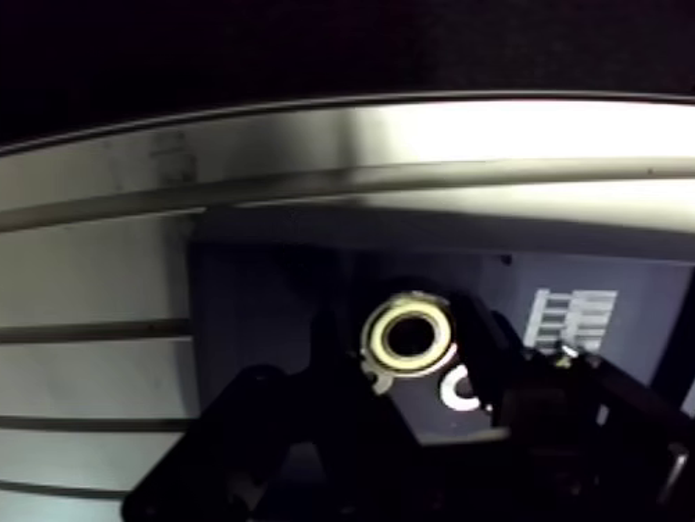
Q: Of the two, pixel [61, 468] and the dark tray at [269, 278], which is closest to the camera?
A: The dark tray at [269, 278] is nearer.
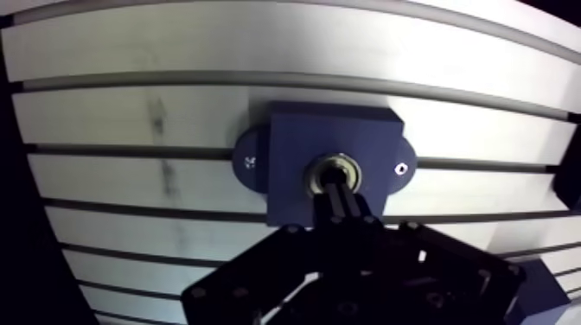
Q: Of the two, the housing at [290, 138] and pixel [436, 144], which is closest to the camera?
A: The housing at [290, 138] is nearer.
